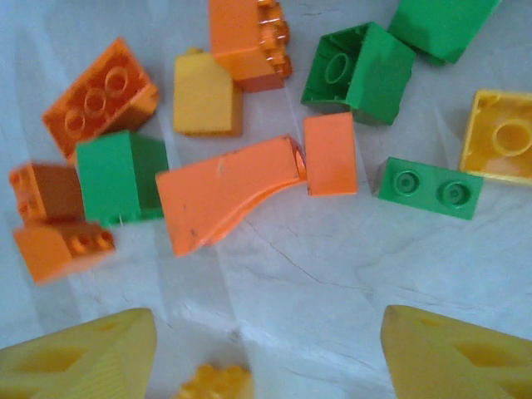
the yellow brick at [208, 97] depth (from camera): 16cm
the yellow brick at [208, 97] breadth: 3cm
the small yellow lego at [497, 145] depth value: 12cm
